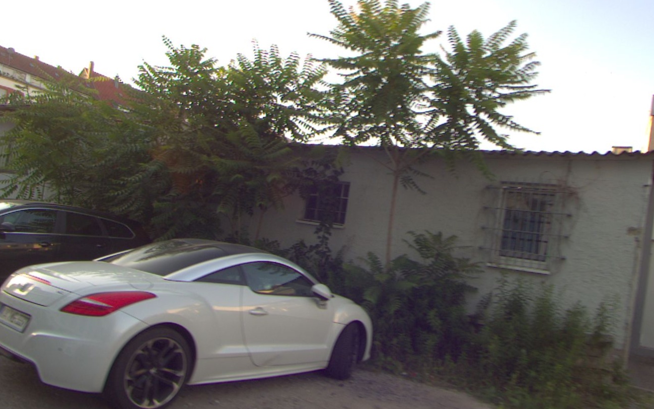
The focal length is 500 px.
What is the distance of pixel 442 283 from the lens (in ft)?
23.7

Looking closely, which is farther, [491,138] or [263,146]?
[263,146]

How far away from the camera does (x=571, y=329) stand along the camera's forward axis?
6624mm

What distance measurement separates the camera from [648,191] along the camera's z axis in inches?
256

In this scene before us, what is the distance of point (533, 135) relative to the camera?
22.0 feet

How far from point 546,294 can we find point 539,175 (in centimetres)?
169

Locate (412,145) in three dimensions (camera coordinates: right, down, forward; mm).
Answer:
(1285, -844, 7509)

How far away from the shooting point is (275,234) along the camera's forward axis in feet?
31.6

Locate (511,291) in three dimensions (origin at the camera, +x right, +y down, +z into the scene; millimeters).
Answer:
(2741, 1245, 7226)

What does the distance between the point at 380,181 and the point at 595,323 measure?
392cm

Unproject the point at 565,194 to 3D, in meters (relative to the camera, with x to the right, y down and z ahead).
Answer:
(3.42, -0.14, 7.01)

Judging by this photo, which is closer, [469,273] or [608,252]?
[608,252]

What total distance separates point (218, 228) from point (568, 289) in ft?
19.2

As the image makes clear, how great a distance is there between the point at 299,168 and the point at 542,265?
183 inches

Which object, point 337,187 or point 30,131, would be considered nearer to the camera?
point 337,187

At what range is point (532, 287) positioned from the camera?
7.08 meters

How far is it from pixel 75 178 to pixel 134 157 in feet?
8.76

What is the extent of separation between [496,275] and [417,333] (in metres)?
1.48

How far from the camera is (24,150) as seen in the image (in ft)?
41.1

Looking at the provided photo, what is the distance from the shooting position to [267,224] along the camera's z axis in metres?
9.75

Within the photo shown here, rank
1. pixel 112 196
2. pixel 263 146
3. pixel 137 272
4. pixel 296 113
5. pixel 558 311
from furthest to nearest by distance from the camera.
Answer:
pixel 112 196 > pixel 296 113 > pixel 263 146 > pixel 558 311 > pixel 137 272

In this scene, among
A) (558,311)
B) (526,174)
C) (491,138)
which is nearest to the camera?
(491,138)

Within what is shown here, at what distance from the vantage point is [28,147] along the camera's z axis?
428 inches
